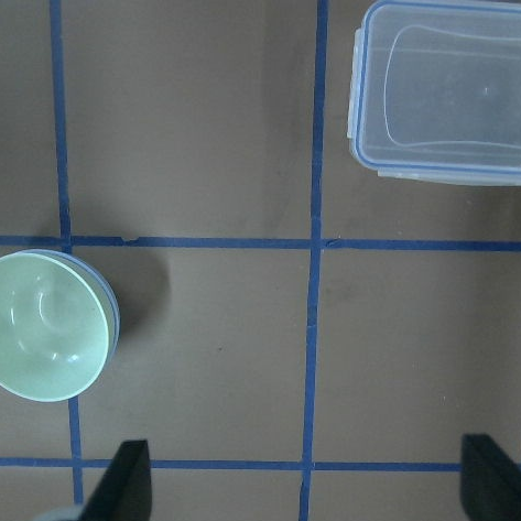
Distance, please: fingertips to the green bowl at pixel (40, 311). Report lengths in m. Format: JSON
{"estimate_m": 0.412}
